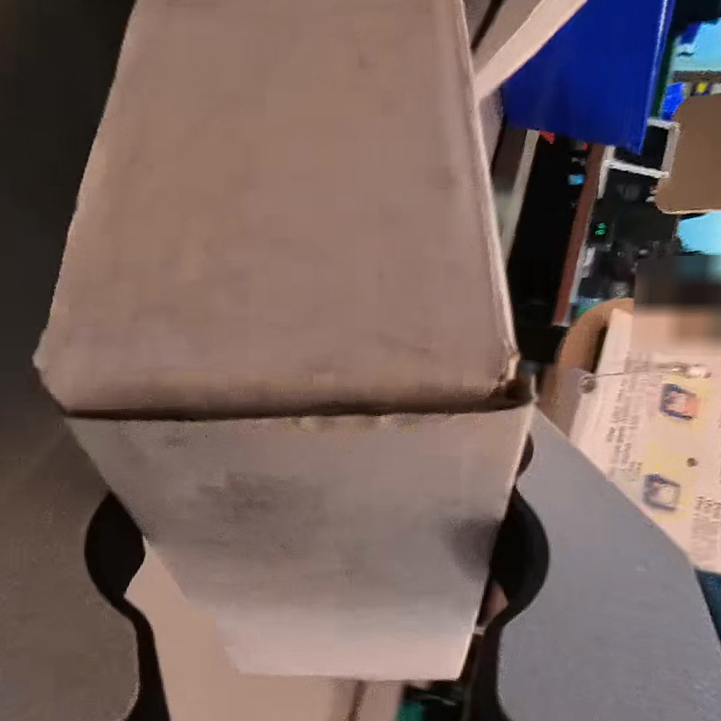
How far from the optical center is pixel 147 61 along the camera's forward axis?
0.355ft

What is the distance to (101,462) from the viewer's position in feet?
0.290

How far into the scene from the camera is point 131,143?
0.321 ft

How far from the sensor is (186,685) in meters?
0.244

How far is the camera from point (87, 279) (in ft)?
0.275

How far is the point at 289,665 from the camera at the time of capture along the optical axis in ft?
0.491

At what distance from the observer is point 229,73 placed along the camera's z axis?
10.7 cm
